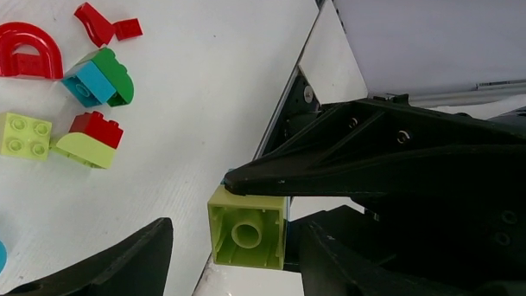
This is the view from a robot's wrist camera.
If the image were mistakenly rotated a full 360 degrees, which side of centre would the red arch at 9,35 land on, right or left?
left

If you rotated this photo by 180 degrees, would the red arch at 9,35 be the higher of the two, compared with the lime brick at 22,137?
no

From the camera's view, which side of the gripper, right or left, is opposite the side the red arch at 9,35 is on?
right

